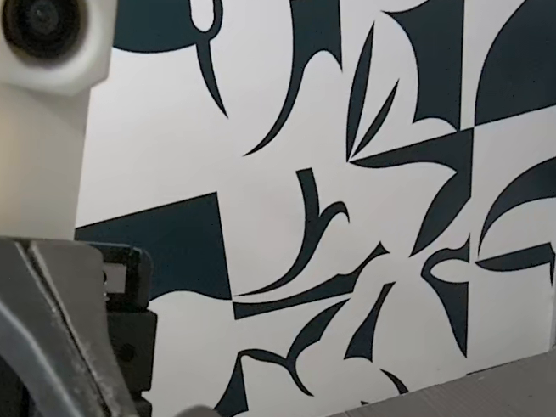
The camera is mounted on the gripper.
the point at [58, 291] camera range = 13cm
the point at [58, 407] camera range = 10cm
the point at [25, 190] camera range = 16cm
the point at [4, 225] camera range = 16cm
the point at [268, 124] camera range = 71cm
